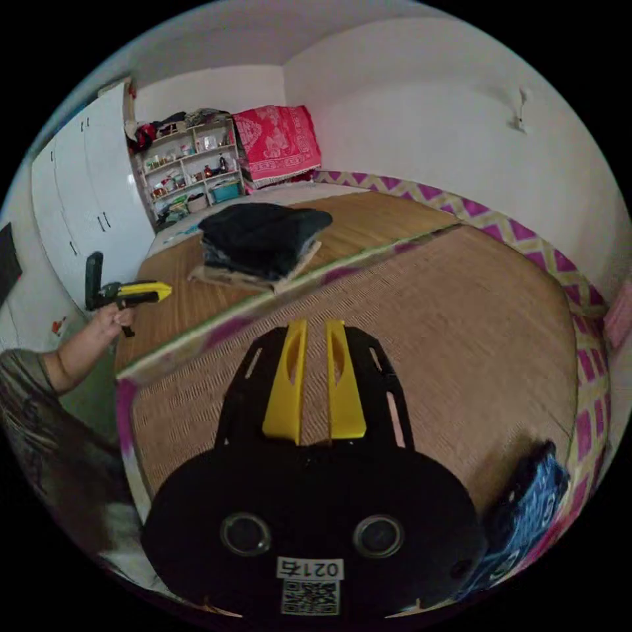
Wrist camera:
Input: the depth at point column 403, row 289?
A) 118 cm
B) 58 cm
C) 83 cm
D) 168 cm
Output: B)
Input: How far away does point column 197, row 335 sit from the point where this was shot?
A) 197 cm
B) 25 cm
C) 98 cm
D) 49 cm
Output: D)
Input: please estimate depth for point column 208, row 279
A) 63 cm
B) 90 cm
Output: A)
